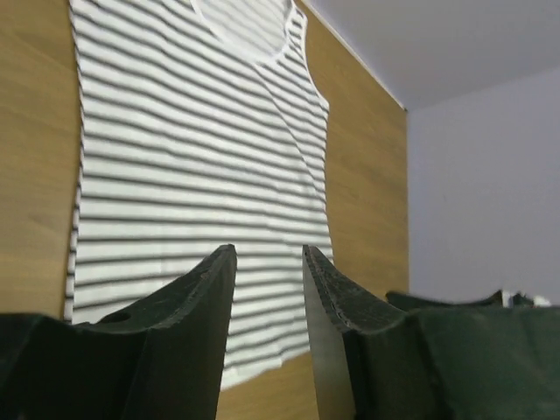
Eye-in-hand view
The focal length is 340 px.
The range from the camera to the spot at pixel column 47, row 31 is 11.1 inches.
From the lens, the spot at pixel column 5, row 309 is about 9.7 inches away.
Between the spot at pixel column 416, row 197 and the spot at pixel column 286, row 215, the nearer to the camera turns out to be the spot at pixel column 286, row 215.
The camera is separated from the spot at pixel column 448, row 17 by 24.1 inches.
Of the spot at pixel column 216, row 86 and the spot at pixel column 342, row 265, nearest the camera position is the spot at pixel column 216, row 86.
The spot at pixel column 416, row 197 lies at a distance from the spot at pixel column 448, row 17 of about 16.5 inches.
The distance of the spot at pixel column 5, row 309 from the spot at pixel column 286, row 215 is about 12.5 inches.
